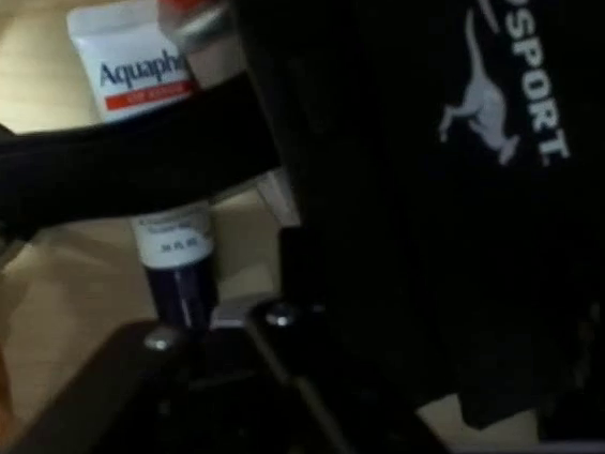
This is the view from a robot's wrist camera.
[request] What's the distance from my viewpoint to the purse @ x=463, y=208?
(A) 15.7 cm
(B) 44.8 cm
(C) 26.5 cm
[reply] (A)
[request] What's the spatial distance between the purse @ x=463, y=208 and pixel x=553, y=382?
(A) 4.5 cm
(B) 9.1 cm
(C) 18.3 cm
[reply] (A)
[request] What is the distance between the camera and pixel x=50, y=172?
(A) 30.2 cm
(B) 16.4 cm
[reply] (B)
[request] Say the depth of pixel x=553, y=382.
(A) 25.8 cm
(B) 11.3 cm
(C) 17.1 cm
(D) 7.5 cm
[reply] (C)
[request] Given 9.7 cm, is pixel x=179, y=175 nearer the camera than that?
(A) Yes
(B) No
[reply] (B)
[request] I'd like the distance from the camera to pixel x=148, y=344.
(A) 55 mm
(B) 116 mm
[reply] (B)
